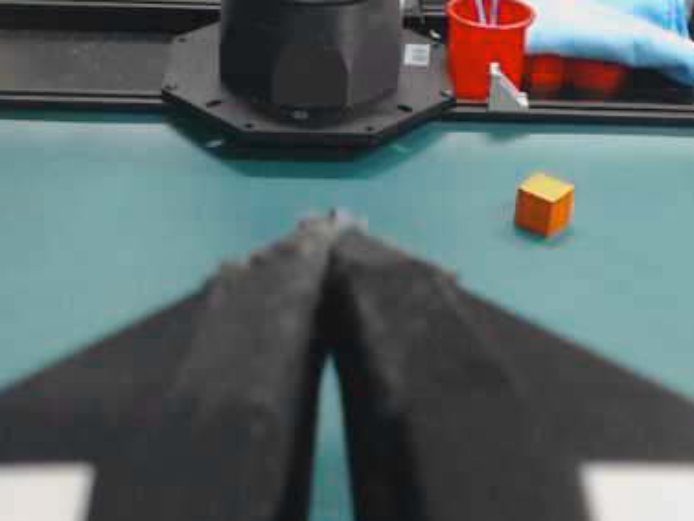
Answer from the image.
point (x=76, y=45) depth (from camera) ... 916 mm.
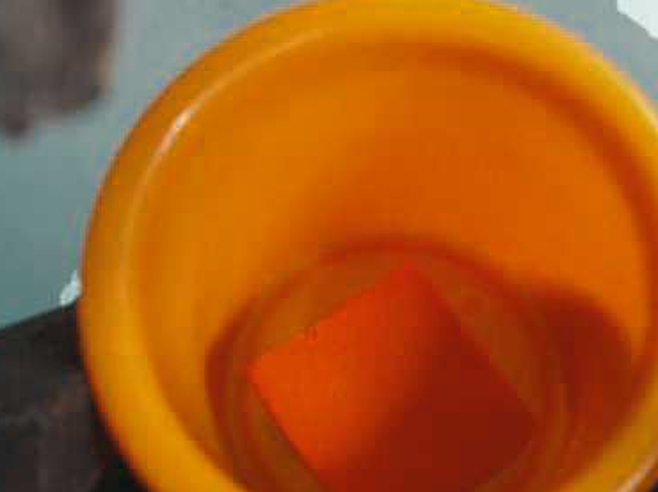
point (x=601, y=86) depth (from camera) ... 107 mm.
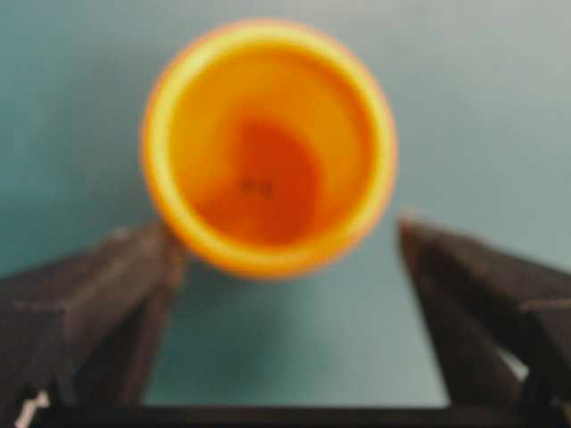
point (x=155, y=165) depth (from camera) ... 136 mm.
